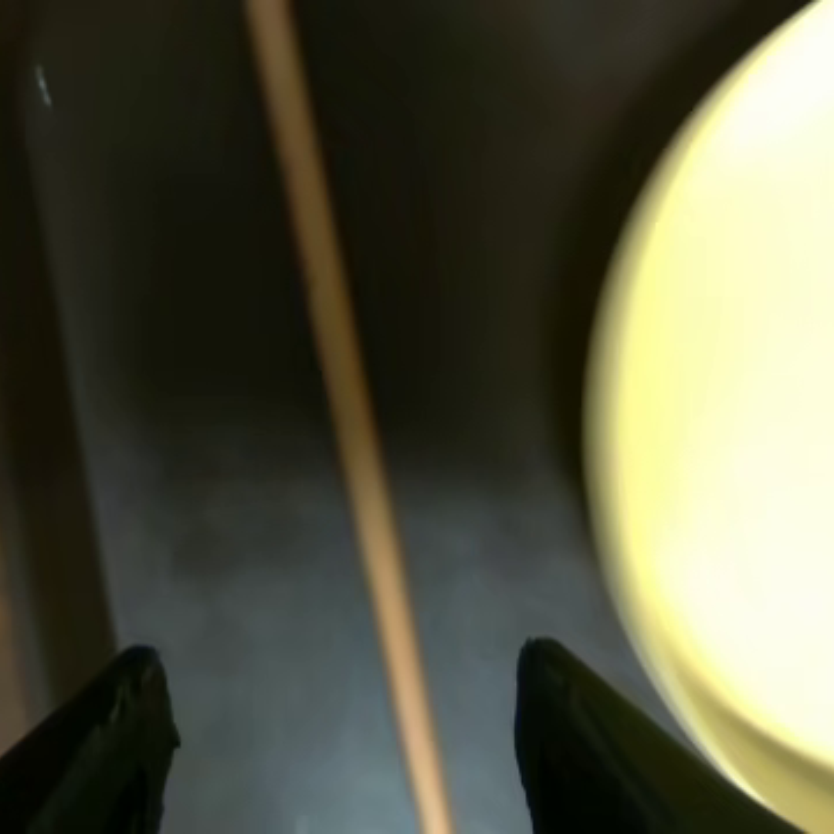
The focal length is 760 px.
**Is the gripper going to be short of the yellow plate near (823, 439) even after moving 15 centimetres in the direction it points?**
No

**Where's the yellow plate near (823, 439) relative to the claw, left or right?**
right

